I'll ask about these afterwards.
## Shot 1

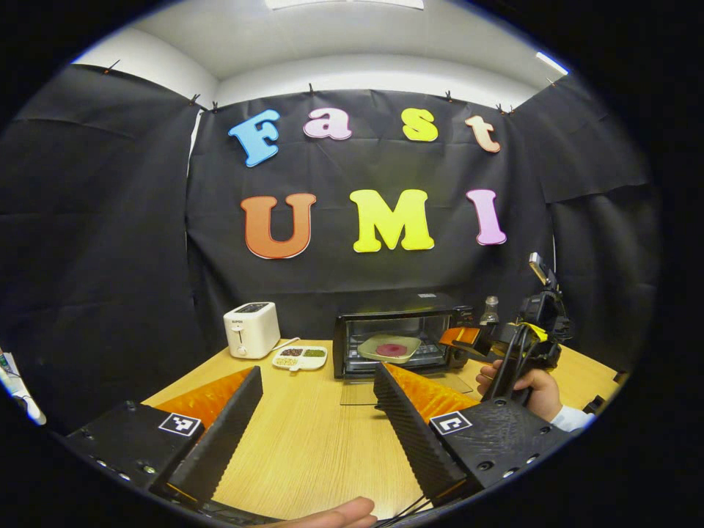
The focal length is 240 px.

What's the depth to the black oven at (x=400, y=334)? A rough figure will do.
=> 706 millimetres
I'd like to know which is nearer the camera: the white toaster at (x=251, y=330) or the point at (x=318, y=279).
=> the white toaster at (x=251, y=330)
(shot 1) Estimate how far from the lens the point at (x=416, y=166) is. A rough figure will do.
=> 1000 millimetres
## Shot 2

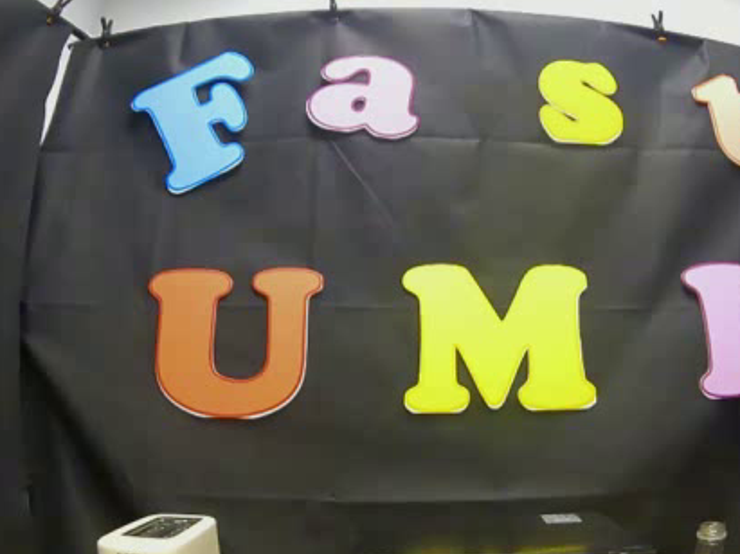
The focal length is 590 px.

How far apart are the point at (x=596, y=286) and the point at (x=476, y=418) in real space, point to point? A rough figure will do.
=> 383 millimetres
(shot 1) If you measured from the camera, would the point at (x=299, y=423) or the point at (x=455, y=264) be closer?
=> the point at (x=299, y=423)
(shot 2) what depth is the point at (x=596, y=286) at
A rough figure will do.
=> 1074 millimetres
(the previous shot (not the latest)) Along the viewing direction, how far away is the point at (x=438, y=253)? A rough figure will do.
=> 995 millimetres
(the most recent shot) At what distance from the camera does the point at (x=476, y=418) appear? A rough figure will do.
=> 989 millimetres
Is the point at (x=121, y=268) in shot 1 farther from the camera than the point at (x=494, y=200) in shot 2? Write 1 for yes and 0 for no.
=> 0
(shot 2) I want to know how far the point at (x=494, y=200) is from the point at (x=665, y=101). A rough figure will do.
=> 549 millimetres
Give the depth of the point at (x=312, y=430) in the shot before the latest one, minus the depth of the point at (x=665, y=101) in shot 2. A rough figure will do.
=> -849 millimetres
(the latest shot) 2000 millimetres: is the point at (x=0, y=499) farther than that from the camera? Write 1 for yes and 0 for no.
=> 0
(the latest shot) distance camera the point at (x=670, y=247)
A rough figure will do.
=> 1086 millimetres
